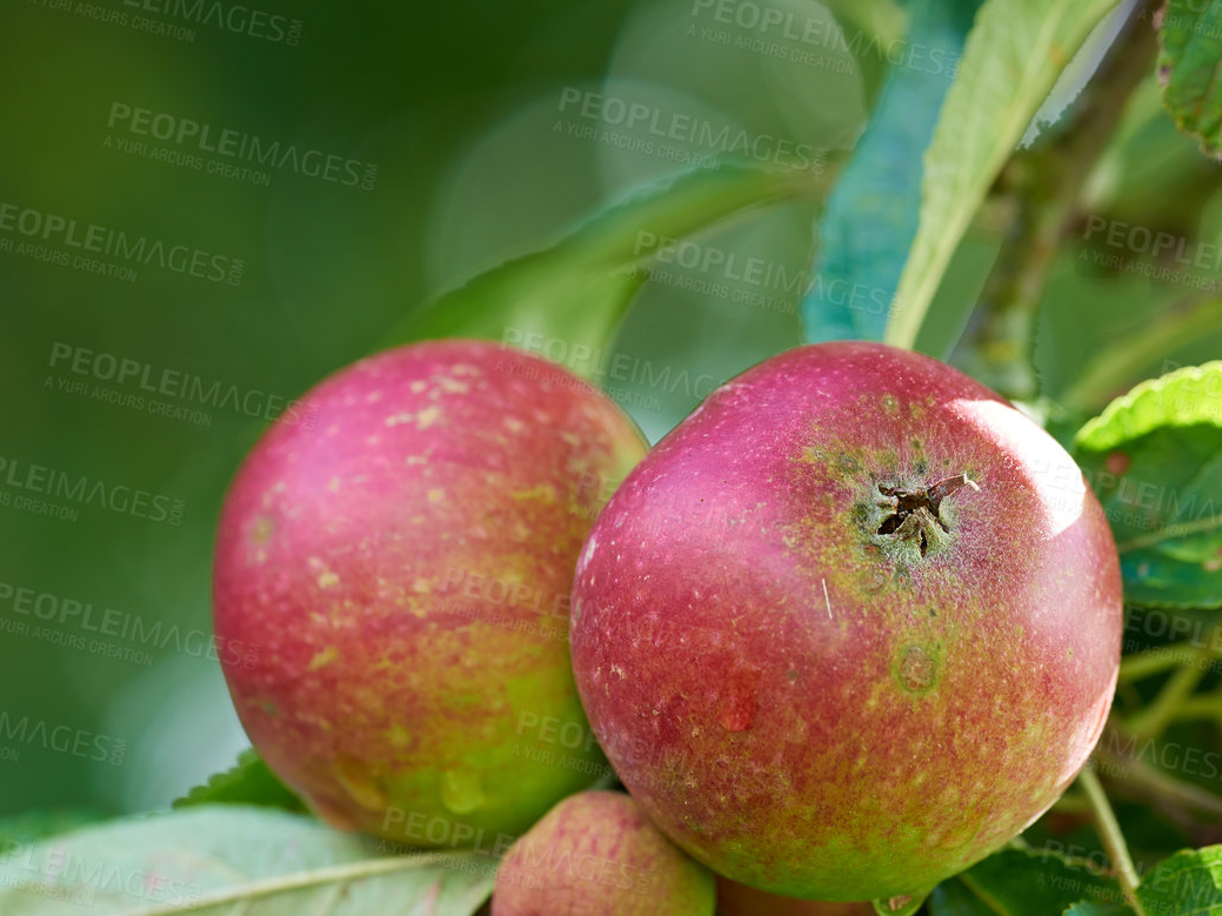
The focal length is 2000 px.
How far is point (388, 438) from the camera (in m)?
0.274
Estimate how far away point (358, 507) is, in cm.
26.9
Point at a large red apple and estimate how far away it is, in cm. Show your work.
Pixel: (849, 623)
Edge pixels: (687, 847), (1007, 405)
Apparent span = sqrt((1007 - 687)^2 + (847 - 405)^2) = 546 px
Physical span: about 6.3 cm
Distance = focal length * physical span / apparent span = 2000 * 6.3 / 546 = 23.1 cm
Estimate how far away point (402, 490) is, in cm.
26.9
